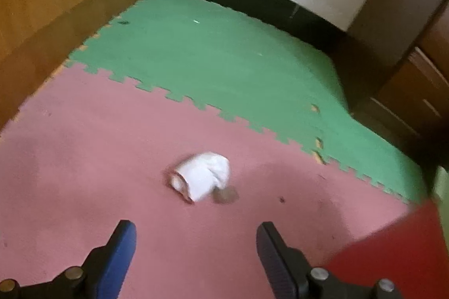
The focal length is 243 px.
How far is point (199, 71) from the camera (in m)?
0.475
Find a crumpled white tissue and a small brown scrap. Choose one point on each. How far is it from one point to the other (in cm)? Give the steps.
Crumpled white tissue: pixel (200, 176), depth ~ 31.5 cm
Small brown scrap: pixel (225, 195), depth ~ 33.3 cm
Difference across the image ~ 4.5 cm
Depth difference = 33.3 - 31.5 = 1.8 cm
Total distance = sqrt(difference across the image**2 + depth difference**2) = sqrt(4.5**2 + 1.8**2) = 4.8 cm
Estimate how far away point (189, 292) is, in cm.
26.2
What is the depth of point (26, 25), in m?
0.226
